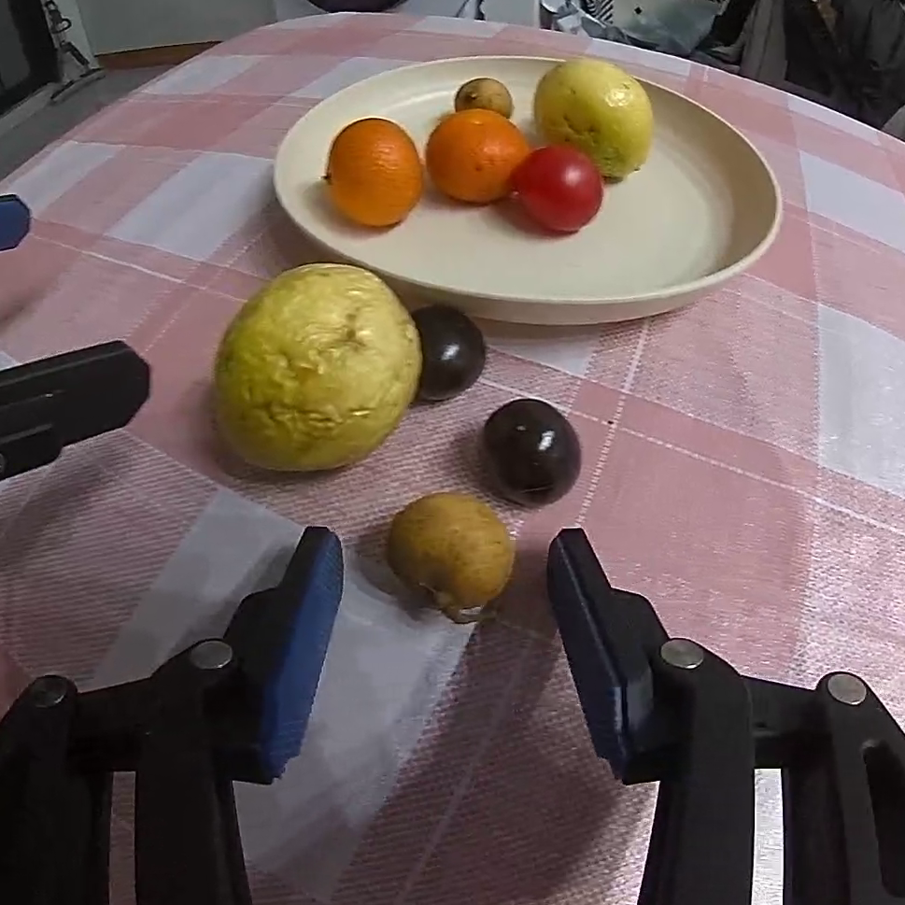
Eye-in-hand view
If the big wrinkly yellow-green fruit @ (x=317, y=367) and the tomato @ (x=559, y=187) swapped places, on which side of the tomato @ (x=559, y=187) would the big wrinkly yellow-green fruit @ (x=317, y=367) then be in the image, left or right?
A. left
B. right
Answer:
B
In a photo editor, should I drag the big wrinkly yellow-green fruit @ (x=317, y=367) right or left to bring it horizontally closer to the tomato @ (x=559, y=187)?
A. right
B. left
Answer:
A
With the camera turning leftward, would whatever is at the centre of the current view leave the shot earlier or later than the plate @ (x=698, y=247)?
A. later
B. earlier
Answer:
A
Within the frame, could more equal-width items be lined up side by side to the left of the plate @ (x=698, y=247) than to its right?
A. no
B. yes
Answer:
B
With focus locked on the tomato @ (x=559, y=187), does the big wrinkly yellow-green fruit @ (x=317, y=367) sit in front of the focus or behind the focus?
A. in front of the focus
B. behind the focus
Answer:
A
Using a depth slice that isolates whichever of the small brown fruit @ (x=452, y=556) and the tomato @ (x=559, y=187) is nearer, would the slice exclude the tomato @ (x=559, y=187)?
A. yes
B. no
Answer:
A
